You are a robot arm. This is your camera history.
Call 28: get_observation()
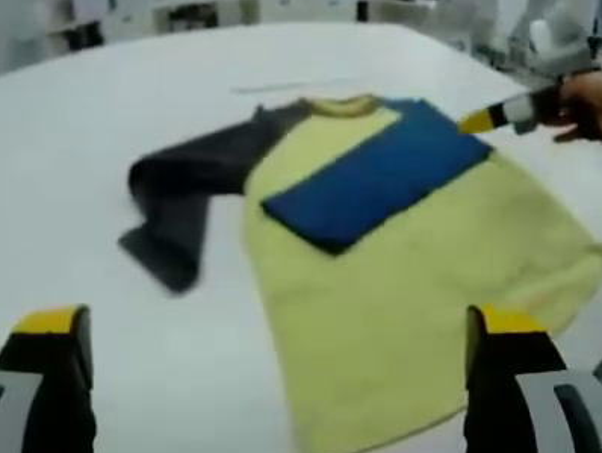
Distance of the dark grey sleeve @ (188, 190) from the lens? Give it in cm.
It's 30 centimetres away.
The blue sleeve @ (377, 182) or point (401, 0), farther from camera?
It's point (401, 0).
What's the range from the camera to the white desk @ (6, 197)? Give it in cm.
28 centimetres, roughly.
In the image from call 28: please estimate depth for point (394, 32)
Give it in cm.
95 centimetres or so.
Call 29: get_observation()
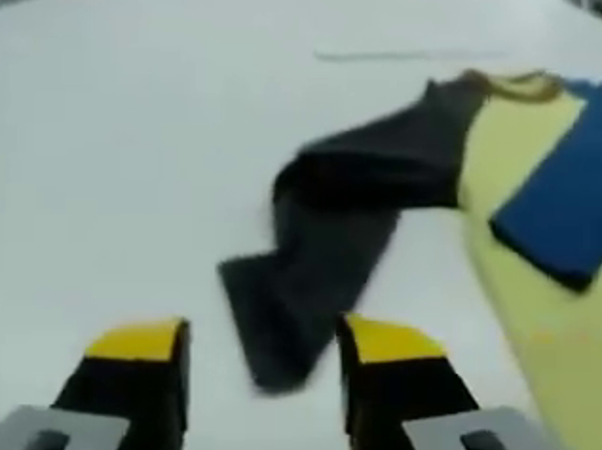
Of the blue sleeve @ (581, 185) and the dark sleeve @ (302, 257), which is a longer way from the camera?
That would be the blue sleeve.
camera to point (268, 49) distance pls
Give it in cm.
That's 46 centimetres.
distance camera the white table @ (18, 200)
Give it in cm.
That's 27 centimetres.
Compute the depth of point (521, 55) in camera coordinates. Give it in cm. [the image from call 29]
Roughly 47 centimetres.
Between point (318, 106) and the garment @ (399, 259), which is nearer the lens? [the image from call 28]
The garment @ (399, 259), by the look of it.
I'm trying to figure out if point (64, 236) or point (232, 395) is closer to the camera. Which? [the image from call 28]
Going with point (232, 395).
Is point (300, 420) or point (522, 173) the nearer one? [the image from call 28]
Point (300, 420), it seems.
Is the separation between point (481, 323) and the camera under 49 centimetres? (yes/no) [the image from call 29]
yes
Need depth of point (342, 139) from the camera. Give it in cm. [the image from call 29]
Roughly 29 centimetres.
